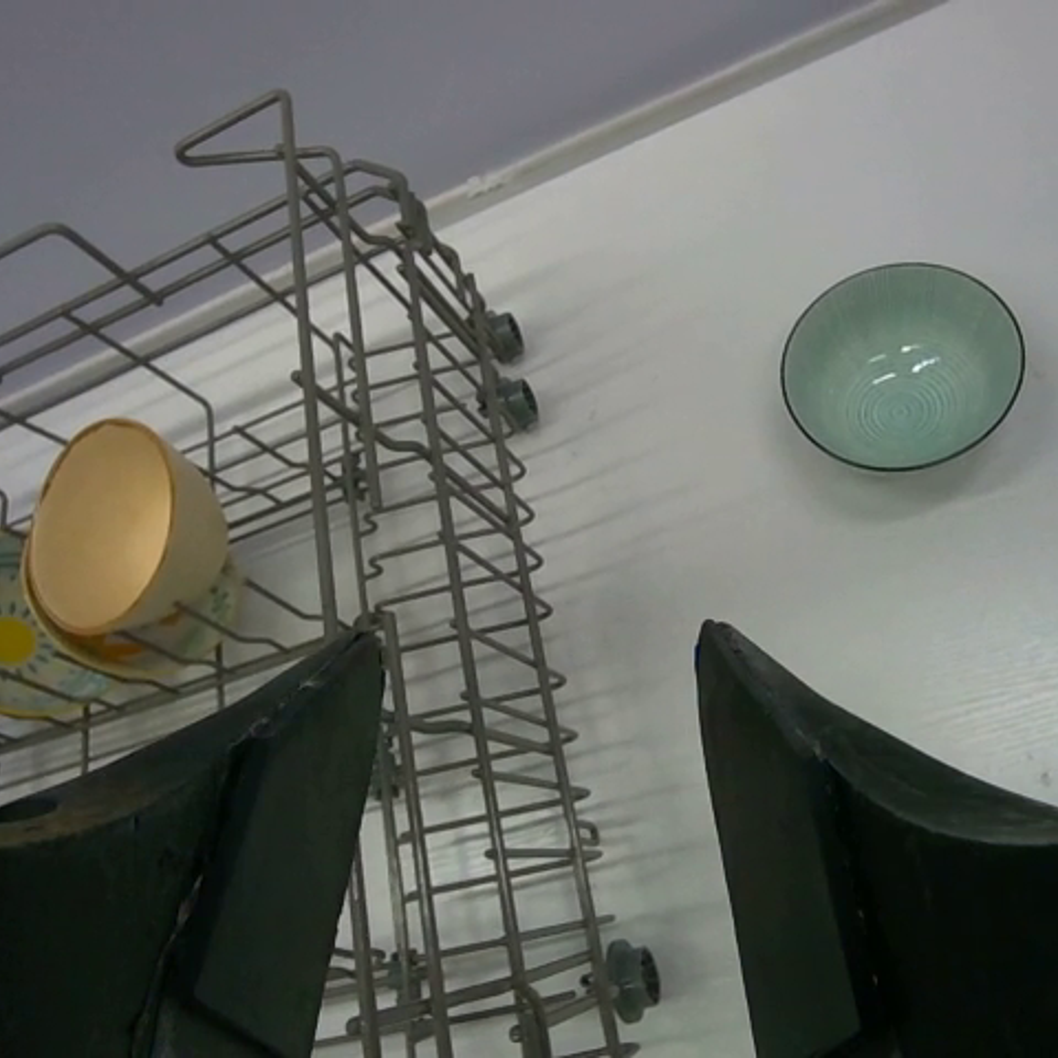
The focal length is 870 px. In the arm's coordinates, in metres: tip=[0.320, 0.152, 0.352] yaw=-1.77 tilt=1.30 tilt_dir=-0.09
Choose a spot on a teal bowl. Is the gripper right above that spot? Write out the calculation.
Teal bowl: pixel (904, 362)
Going straight down, the gripper lands at: (807, 813)
Error right in the picture ≈ 0.080 m
Error up in the picture ≈ 0.224 m
Picture right, in the arm's axes = (cos(yaw), sin(yaw)) = (cos(-1.77), sin(-1.77)) = (-0.198, -0.980)
Picture up, in the arm's axes = (-sin(yaw), cos(yaw)) = (0.980, -0.198)
Move = error right · picture right + error up · picture up = 0.080 · (-0.198, -0.980) + 0.224 · (0.980, -0.198) = (0.204, -0.123) m
New position = tip + move = (0.320, 0.152) + (0.204, -0.123) = (0.524, 0.029) m
Length of the move = √(0.204² + (-0.123)²) = 0.238 m
Lined up (within 0.02 m)? 0.238 ≥ 0.02, so no
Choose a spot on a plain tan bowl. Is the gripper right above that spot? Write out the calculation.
Plain tan bowl: pixel (131, 523)
Going straight down, the gripper lands at: (807, 813)
Error right in the picture ≈ -0.317 m
Error up in the picture ≈ 0.148 m
Picture right, in the arm's axes = (cos(yaw), sin(yaw)) = (cos(-1.77), sin(-1.77)) = (-0.198, -0.980)
Picture up, in the arm's axes = (-sin(yaw), cos(yaw)) = (0.980, -0.198)
Move = error right · picture right + error up · picture up = -0.317 · (-0.198, -0.980) + 0.148 · (0.980, -0.198) = (0.208, 0.281) m
New position = tip + move = (0.320, 0.152) + (0.208, 0.281) = (0.528, 0.433) m
Length of the move = √(0.208² + 0.281²) = 0.350 m
Lined up (within 0.02 m)? 0.350 ≥ 0.02, so no
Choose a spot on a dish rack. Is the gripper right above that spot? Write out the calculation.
Dish rack: pixel (483, 948)
Going straight down, the gripper lands at: (807, 813)
Error right in the picture ≈ -0.165 m
Error up in the picture ≈ -0.061 m
Picture right, in the arm's axes = (cos(yaw), sin(yaw)) = (cos(-1.77), sin(-1.77)) = (-0.198, -0.980)
Picture up, in the arm's axes = (-sin(yaw), cos(yaw)) = (0.980, -0.198)
Move = error right · picture right + error up · picture up = -0.165 · (-0.198, -0.980) + (-0.061) · (0.980, -0.198) = (-0.027, 0.174) m
New position = tip + move = (0.320, 0.152) + (-0.027, 0.174) = (0.293, 0.326) m
Length of the move = √((-0.027)² + 0.174²) = 0.176 m
Lined up (within 0.02 m)? 0.176 ≥ 0.02, so no
